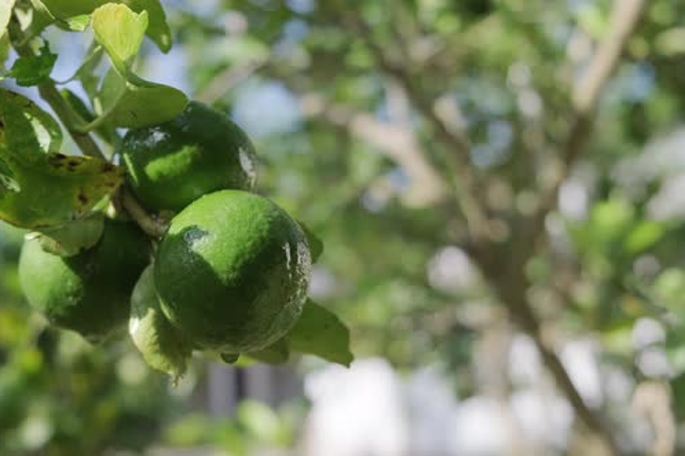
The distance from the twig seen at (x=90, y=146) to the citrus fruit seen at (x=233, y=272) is 3.0 inches.
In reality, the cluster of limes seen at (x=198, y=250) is 3.5 inches wide.
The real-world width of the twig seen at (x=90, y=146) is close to 0.2 inches.
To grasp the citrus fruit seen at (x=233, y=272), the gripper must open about 2.0 inches.
